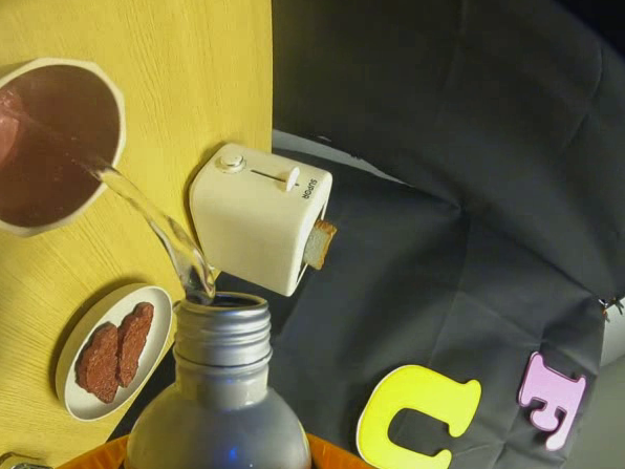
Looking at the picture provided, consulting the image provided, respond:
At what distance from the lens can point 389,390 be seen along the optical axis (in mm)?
638

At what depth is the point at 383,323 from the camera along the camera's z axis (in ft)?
2.369

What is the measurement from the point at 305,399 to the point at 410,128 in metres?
0.730

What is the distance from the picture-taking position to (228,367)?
0.275ft

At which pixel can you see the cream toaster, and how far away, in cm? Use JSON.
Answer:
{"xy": [261, 216], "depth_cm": 38.7}

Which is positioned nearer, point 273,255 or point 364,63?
point 273,255

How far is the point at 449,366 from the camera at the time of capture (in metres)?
0.701

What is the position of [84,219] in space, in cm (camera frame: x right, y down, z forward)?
(-19.4, -2.4, 25.3)

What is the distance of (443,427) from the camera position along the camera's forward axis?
615 millimetres

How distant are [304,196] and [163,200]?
0.526ft

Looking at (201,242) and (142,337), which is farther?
(201,242)

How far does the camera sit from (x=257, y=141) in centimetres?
56.4

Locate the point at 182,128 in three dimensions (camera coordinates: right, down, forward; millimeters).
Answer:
(-133, -142, 351)

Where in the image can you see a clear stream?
(150, 217)

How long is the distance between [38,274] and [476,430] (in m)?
0.895

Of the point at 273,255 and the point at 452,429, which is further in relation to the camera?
the point at 452,429

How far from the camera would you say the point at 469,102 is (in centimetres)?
65.4

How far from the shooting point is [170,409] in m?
0.082

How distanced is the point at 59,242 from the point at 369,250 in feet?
2.257
